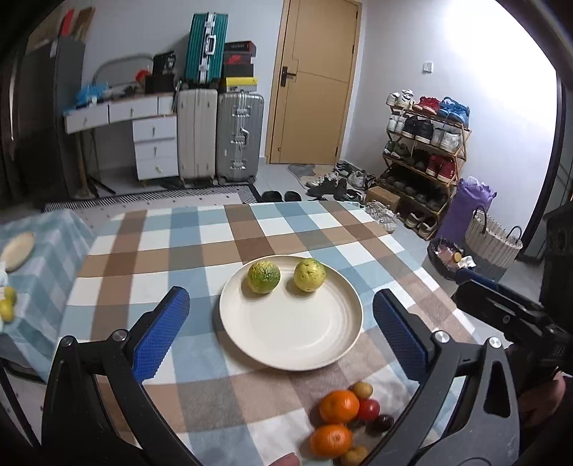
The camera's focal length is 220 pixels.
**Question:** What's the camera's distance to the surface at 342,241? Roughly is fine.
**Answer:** 19 inches.

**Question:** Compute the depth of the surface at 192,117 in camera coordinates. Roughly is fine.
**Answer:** 54 inches.

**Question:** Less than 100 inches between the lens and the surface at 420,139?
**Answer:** Yes.

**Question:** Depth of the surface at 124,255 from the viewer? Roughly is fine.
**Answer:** 13 inches.

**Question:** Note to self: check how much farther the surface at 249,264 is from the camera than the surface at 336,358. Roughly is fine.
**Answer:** 5 inches.

